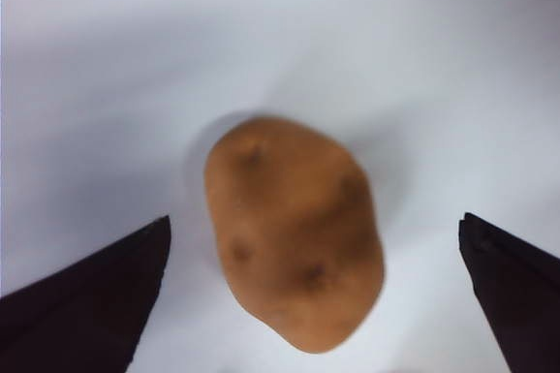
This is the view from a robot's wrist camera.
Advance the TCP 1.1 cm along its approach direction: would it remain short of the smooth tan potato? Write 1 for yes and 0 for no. 1
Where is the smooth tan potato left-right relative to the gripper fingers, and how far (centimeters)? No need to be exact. Left 1 cm.
